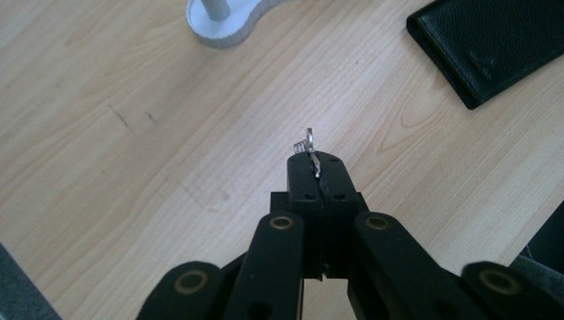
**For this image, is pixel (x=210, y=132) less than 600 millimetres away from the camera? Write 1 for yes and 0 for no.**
1

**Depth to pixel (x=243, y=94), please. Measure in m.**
0.253 metres

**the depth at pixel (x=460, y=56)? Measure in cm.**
22.9 centimetres

